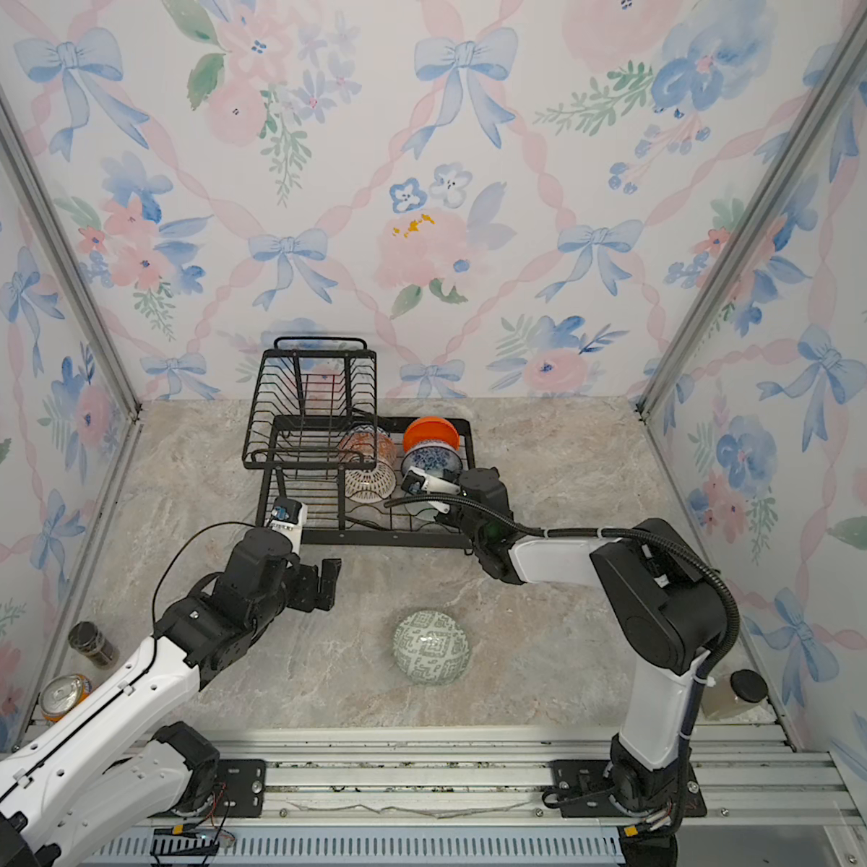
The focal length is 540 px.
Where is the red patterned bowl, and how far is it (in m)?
(366, 443), 0.821 m
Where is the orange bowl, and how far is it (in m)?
(426, 429), 1.073 m
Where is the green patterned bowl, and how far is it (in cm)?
(431, 648), 87.3 cm
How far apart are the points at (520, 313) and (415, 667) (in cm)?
71.2
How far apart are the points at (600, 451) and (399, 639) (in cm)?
62.3
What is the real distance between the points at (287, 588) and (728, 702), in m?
0.65
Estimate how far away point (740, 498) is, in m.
0.97
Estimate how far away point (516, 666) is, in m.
0.86
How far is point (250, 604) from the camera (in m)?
0.58
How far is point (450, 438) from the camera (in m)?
1.07
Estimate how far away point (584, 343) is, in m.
1.14
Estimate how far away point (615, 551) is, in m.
0.54
